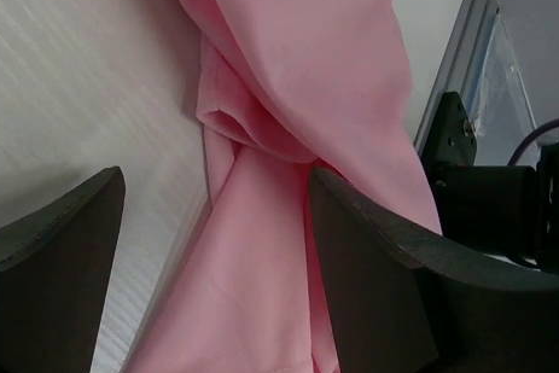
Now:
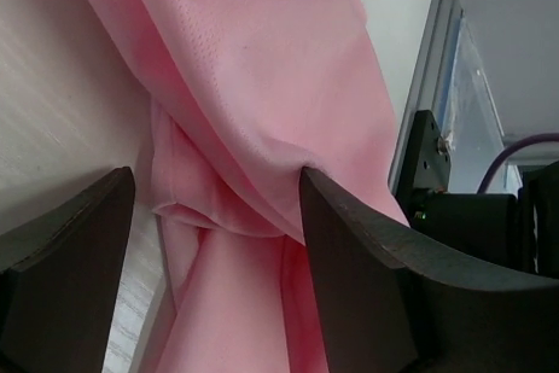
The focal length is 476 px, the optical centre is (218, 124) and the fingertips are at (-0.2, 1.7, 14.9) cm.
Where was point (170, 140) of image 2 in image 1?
[215, 65]
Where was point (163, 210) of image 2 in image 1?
[207, 117]
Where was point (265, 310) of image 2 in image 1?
[288, 233]
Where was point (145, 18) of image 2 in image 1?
out of view
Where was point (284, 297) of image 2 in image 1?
[306, 222]
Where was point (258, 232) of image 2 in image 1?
[287, 156]
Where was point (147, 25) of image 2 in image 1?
out of view
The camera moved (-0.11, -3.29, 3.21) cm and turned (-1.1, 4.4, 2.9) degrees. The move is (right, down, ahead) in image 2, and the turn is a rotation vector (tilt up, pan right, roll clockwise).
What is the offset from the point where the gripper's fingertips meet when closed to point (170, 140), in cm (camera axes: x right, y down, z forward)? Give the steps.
In image 1: (215, 65)
Lens distortion: small
With the camera's turn undone = (215, 65) rotated by (1.1, -4.4, -2.9) degrees = (175, 57)
Disparity in y = 57 - 140 = -83 px
Pixels from centre = 57 - 124 = -67 px
Depth = (focal length * move down - pixels from centre * move ahead) / disparity = (476 * (-3.29) - (-67) * 3.21) / (-83) = (-1566.04 - (-215.07)) / (-83) = -1350.97 / (-83) = 16.3 cm
Right of the camera = (x - centre x) * depth / focal length = (170 - 218) * 16.3 / 476 = -1.6 cm
Down from the camera = (y - centre y) * depth / focal length = (140 - 124) * 16.3 / 476 = 0.5 cm
Offset = (right, down, depth) - fingertips = (-1.6, 0.5, 16.3) - (-0.2, 1.7, 14.9) = (-1.4, -1.2, 1.4) cm
Between the fingers? no
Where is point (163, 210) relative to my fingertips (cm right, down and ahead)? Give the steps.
In image 1: (207, 117)
Lens distortion: small
With the camera's turn undone = (207, 117) rotated by (1.1, -4.4, -2.9) degrees = (170, 109)
Disparity in y = 109 - 210 = -101 px
Pixels from centre = 109 - 124 = -15 px
Depth = (focal length * move down - pixels from centre * move ahead) / disparity = (476 * (-3.29) - (-15) * 3.21) / (-101) = (-1566.04 - (-48.15)) / (-101) = -1517.89 / (-101) = 15.0 cm
Right of the camera = (x - centre x) * depth / focal length = (163 - 218) * 15.0 / 476 = -1.7 cm
Down from the camera = (y - centre y) * depth / focal length = (210 - 124) * 15.0 / 476 = 2.7 cm
Offset = (right, down, depth) - fingertips = (-1.7, 2.7, 15.0) - (-0.2, 1.7, 14.9) = (-1.5, 1.0, 0.1) cm
Between the fingers? yes
